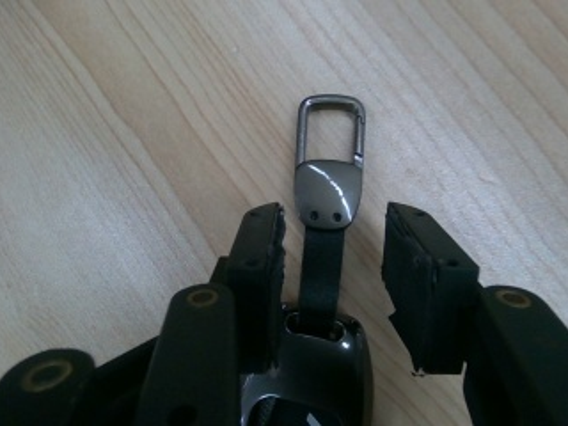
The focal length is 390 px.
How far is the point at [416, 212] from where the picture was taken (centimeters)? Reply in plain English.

The estimated depth of the point at [416, 212] from the camera is 9 centimeters.

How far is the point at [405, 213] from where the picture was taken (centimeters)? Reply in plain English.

The estimated depth of the point at [405, 213] from the camera is 9 centimeters.

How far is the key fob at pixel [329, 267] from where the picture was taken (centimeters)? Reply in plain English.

The estimated depth of the key fob at pixel [329, 267] from the camera is 10 centimeters.

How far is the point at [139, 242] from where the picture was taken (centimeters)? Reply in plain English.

The estimated depth of the point at [139, 242] from the camera is 13 centimeters.

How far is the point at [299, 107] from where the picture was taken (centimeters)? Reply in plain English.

The estimated depth of the point at [299, 107] from the camera is 12 centimeters.

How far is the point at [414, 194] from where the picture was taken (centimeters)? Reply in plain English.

The estimated depth of the point at [414, 194] from the camera is 12 centimeters.

